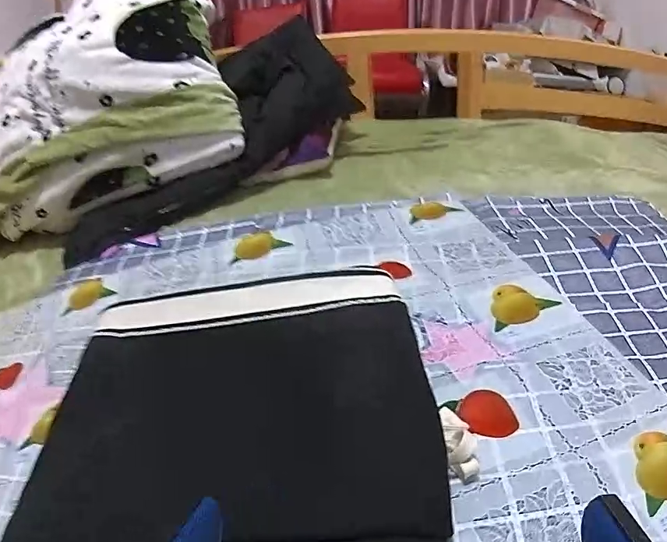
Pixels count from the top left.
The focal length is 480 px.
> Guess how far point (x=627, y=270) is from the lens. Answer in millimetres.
That's 508 millimetres.
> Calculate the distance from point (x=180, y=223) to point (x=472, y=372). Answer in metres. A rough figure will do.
Somewhere around 0.58 metres.
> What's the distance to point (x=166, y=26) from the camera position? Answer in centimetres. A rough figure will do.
76 centimetres.
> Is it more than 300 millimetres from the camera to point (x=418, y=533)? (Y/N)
N
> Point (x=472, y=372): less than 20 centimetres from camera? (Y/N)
N
